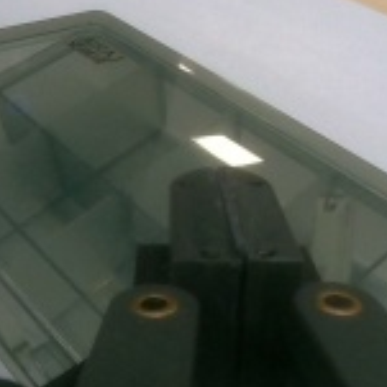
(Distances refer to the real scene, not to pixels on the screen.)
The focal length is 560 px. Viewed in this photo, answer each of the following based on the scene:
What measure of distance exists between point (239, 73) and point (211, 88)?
7.5 cm

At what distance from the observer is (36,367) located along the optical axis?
17.6 centimetres

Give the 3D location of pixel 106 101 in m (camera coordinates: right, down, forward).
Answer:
(-0.039, -0.042, 0.248)

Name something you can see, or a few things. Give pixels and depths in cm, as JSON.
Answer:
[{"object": "lid", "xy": [47, 139], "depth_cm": 23.1}]

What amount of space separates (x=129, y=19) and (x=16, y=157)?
0.17 meters

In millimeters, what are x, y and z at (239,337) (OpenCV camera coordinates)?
(6, 19, 76)

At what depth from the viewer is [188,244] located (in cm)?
7.5

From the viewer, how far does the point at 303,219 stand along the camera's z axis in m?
0.20

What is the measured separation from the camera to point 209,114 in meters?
0.24

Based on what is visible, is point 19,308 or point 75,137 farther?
point 75,137

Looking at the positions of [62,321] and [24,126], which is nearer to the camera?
[62,321]

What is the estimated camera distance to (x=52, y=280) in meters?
0.19

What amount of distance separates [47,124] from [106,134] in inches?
1.03

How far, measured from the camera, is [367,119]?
29.0 cm

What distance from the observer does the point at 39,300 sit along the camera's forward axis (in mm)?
182

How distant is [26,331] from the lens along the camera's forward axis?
0.18 metres

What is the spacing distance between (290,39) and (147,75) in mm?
118

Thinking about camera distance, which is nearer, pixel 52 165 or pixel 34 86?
pixel 52 165
